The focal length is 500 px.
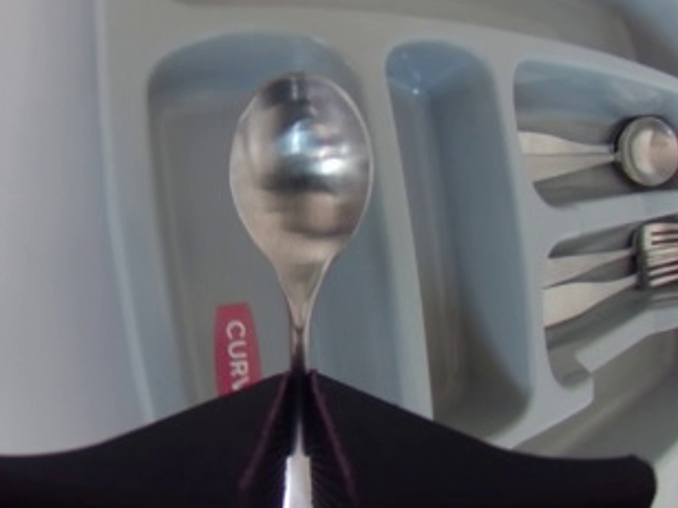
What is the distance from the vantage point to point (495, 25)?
0.225 meters

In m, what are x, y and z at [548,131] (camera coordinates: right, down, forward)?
(0.106, -0.061, 0.233)

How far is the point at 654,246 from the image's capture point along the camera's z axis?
270mm

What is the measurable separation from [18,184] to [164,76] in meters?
0.054

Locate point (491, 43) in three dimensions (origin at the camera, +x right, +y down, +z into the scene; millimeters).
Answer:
(53, -71, 155)

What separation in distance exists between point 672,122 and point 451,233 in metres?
0.226

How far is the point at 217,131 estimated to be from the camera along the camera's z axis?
0.488 ft

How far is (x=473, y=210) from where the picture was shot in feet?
0.544

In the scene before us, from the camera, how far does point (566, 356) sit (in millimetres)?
177

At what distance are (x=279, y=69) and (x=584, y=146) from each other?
0.184m

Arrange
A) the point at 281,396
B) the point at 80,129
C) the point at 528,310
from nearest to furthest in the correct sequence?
1. the point at 281,396
2. the point at 80,129
3. the point at 528,310

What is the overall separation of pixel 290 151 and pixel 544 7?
23.8cm

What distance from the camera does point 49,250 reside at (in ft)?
0.417

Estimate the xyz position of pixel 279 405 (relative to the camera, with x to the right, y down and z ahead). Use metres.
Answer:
(-0.010, 0.025, 0.079)

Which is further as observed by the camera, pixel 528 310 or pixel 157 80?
pixel 528 310

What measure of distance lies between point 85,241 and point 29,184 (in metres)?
0.024

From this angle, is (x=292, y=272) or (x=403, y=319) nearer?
(x=292, y=272)

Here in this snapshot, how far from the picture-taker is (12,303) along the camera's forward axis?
4.75 inches

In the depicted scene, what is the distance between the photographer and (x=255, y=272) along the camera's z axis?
0.155m

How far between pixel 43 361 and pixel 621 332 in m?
0.257

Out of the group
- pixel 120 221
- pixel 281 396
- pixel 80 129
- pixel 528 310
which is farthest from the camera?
pixel 528 310

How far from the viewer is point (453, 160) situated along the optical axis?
0.553 ft

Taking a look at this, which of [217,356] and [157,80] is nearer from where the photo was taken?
[157,80]
